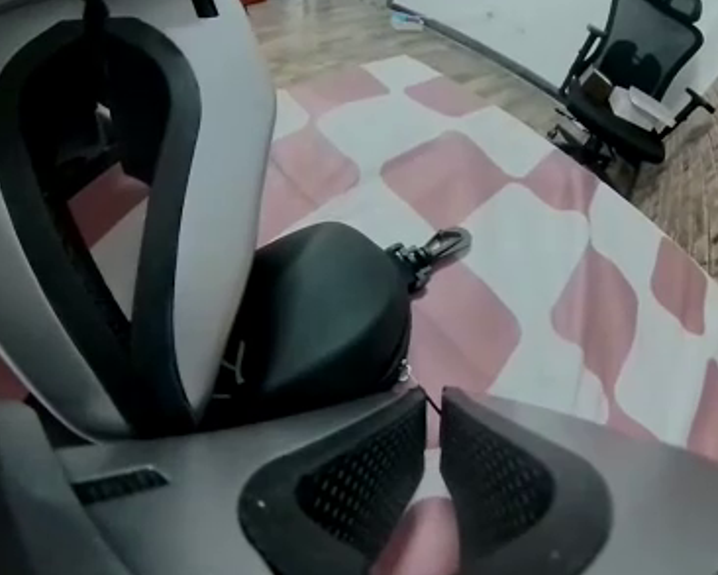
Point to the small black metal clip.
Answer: (434, 254)
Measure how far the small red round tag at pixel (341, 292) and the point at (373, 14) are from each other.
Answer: small red round tag not found
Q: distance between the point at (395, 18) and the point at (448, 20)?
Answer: 44.7 cm
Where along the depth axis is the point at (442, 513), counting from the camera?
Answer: 10.5 cm
